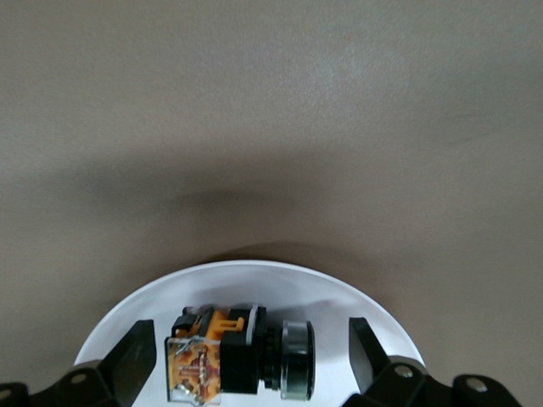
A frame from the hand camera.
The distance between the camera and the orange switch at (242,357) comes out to 145 millimeters.
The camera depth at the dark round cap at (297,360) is 147 millimeters.
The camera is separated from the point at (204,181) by 157 millimeters.
